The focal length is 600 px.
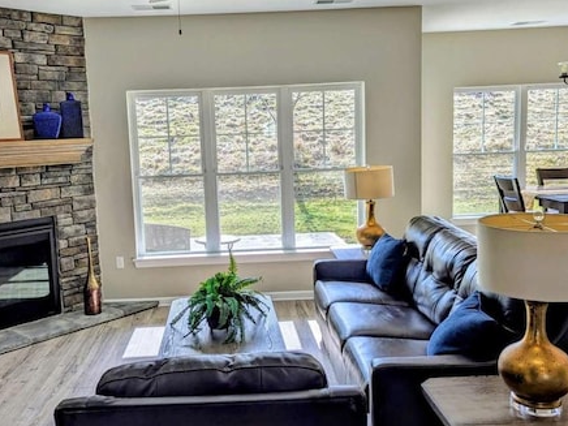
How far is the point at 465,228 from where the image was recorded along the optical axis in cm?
758

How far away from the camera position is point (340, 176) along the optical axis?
586 cm

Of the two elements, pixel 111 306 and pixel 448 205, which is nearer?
pixel 111 306

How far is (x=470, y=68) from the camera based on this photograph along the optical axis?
734 centimetres

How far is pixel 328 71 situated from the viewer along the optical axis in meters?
5.65

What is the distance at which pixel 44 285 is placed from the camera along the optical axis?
5.32 meters

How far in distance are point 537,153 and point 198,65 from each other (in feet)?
14.5

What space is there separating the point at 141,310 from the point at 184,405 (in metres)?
3.94

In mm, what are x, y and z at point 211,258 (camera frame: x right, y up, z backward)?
(-695, -437, -5753)

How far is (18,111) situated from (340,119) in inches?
114

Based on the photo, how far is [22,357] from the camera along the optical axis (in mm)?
4429

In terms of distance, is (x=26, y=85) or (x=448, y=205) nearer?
(x=26, y=85)

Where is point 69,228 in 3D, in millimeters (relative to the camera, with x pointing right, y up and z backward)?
(-1969, -144, -5434)

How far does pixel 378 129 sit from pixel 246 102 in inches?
49.7

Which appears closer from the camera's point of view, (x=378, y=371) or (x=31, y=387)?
(x=378, y=371)

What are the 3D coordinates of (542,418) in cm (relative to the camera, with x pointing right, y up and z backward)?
(90, -72, -217)

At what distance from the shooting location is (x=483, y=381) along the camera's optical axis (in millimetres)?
2476

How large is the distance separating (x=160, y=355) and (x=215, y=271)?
2504 millimetres

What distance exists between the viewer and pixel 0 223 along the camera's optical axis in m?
4.95

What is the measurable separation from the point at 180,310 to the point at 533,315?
2356mm

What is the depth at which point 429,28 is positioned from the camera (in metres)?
6.80

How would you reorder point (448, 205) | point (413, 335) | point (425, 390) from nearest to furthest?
point (425, 390) < point (413, 335) < point (448, 205)

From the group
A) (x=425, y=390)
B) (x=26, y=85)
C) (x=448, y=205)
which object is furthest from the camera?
(x=448, y=205)
